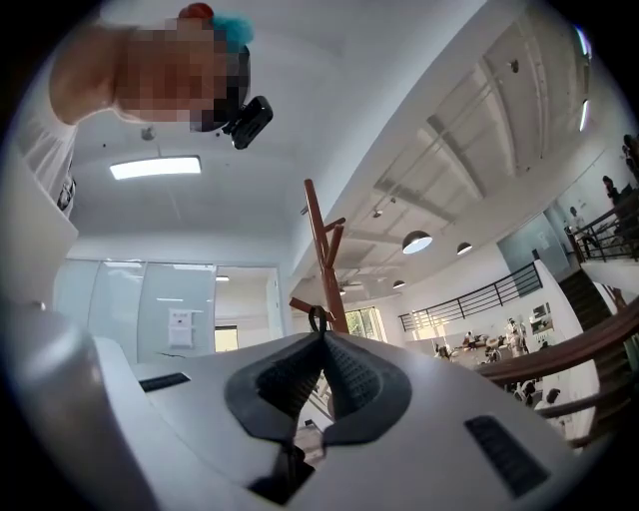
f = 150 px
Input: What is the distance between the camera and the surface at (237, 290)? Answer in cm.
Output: Approximately 394.0 cm.
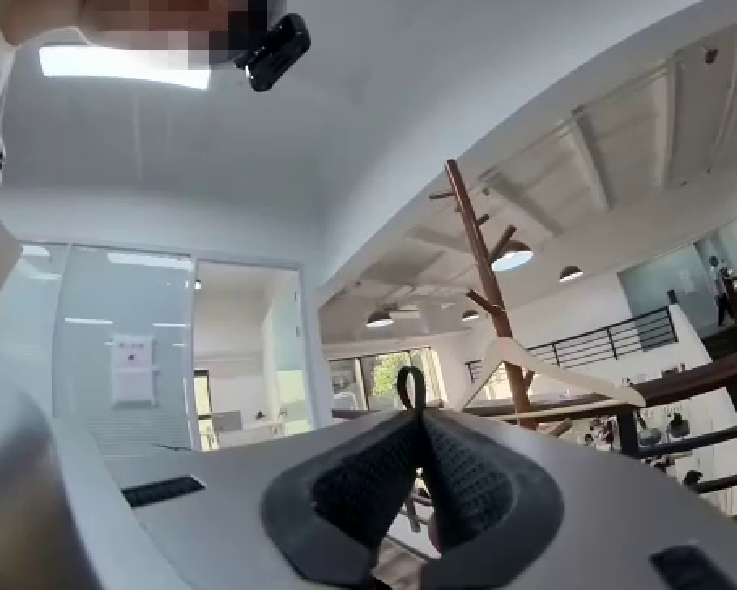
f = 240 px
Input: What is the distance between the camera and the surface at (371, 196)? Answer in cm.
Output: Approximately 181.8 cm.
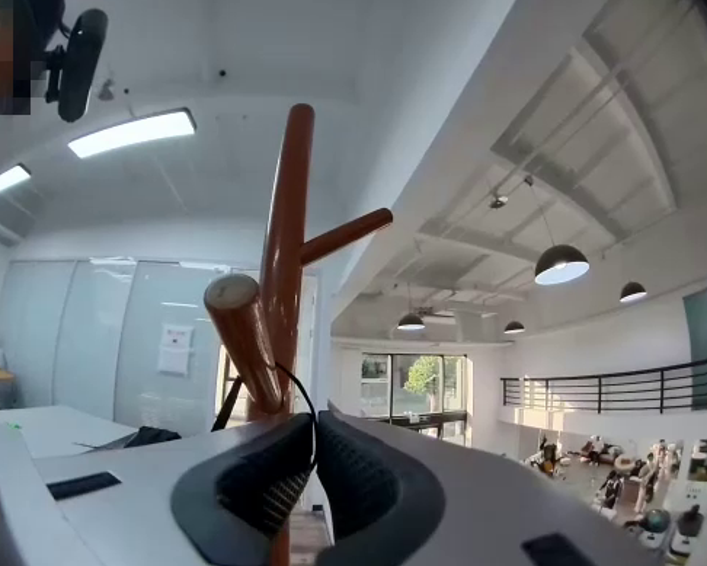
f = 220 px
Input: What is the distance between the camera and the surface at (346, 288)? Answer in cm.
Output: Approximately 211.2 cm.
